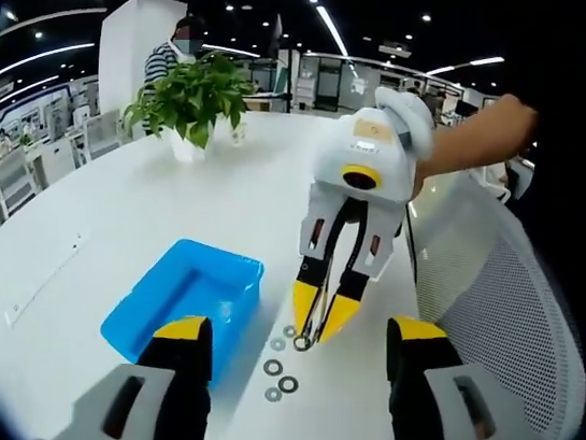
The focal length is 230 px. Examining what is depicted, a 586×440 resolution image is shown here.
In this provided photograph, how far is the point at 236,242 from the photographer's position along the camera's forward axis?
35.7 centimetres

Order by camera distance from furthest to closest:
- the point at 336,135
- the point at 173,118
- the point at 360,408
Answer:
the point at 173,118 → the point at 360,408 → the point at 336,135

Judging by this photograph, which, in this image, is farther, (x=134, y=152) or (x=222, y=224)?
(x=134, y=152)

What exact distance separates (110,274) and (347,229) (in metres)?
0.416

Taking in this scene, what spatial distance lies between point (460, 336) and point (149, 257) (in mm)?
452

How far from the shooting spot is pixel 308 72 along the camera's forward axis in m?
5.418

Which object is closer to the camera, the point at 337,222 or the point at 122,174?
the point at 337,222

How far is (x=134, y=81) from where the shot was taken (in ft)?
6.479

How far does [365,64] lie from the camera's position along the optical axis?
15.752ft

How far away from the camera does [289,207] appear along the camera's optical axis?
458 mm

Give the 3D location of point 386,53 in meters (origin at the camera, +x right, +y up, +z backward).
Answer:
(2.355, 4.244, -4.267)

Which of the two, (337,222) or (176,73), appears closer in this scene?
(337,222)

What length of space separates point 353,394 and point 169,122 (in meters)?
0.650

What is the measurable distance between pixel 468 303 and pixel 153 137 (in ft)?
4.350

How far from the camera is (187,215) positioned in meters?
0.409

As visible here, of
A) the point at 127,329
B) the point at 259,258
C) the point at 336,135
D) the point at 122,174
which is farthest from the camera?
the point at 122,174

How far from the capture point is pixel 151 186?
0.501m

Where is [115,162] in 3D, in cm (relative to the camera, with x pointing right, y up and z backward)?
(-68.8, 21.8, -66.1)

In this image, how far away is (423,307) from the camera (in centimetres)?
29.8

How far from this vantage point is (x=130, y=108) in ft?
1.582

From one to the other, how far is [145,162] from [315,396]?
2.640 ft

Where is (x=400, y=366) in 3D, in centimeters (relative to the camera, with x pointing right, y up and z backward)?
(4.2, -5.8, -6.8)

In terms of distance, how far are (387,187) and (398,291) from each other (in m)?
0.209
